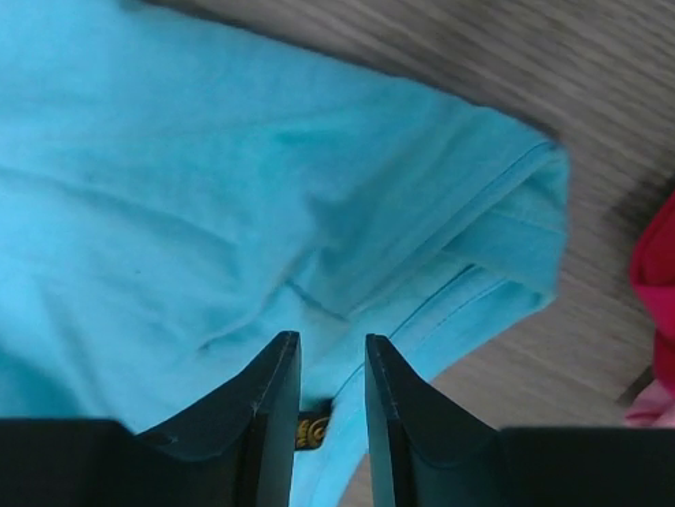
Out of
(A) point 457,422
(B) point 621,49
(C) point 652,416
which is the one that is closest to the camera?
(A) point 457,422

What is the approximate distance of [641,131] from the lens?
147 mm

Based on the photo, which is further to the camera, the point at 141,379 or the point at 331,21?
the point at 141,379

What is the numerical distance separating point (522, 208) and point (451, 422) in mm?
91

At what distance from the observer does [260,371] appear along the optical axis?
107mm

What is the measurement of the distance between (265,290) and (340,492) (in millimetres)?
91

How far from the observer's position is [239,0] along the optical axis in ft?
0.472

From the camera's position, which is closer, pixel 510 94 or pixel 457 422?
pixel 457 422

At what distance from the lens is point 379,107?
0.483 feet

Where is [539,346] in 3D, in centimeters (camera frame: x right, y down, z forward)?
(6.7, 3.1, 17.7)

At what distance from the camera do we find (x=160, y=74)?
0.148 m

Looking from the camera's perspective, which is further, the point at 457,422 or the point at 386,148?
the point at 386,148

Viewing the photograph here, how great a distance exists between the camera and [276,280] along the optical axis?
0.544ft

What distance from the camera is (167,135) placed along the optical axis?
0.155m

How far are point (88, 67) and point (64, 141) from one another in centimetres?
2.3

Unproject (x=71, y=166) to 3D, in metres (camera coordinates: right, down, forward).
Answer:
(-0.079, -0.026, 0.160)

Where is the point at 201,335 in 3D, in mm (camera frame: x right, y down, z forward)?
(-45, 27, 178)

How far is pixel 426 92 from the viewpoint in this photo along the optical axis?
0.478 feet

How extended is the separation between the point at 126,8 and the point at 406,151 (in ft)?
0.272

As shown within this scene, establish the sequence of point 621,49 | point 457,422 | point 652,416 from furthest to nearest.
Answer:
point 652,416, point 621,49, point 457,422

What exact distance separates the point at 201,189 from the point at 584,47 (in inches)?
4.42

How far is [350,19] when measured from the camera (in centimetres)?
14.3

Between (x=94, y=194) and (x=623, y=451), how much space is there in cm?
16.2
